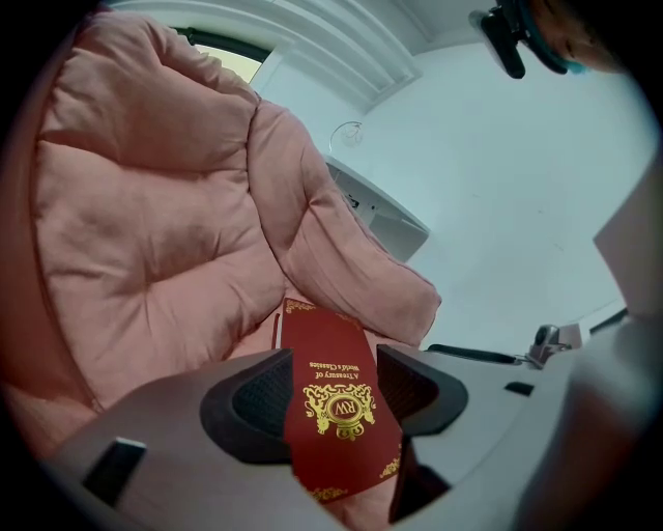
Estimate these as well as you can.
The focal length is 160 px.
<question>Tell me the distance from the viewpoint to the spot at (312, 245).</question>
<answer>Approximately 31.2 centimetres.</answer>
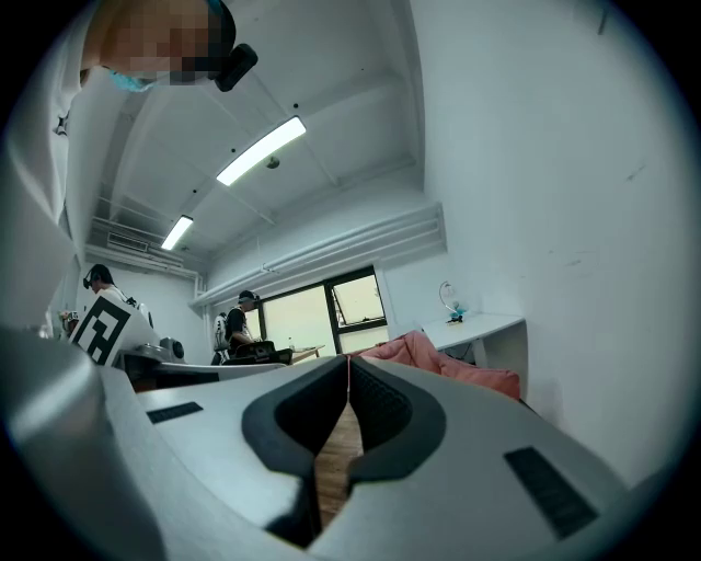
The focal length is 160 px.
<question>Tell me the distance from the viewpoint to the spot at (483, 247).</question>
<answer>Approximately 106.2 centimetres.</answer>
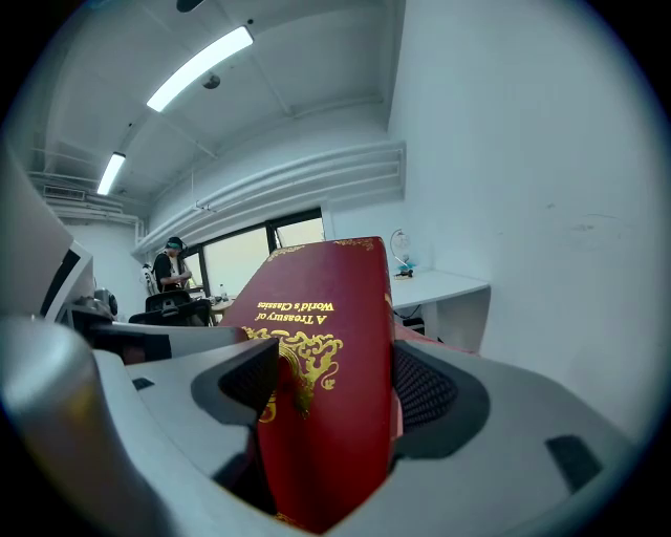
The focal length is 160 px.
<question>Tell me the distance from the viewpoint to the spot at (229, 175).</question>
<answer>Approximately 187.7 centimetres.</answer>
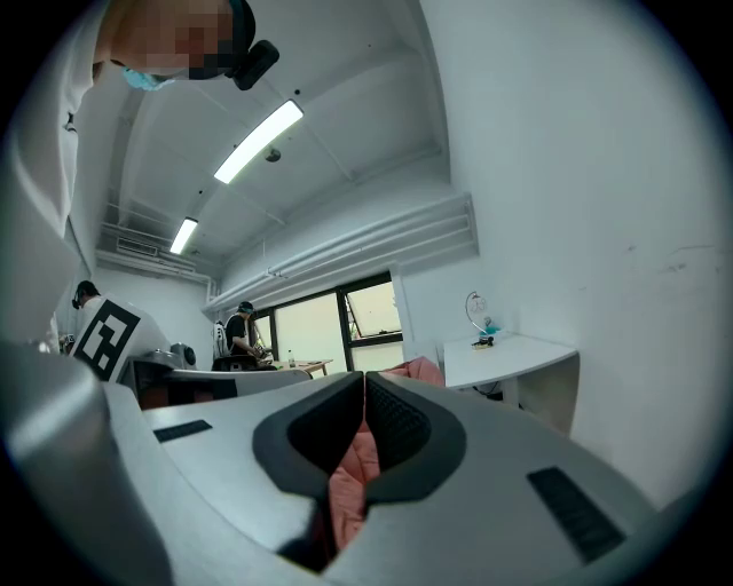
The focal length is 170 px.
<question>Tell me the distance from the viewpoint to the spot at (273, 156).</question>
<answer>Approximately 140.9 centimetres.</answer>
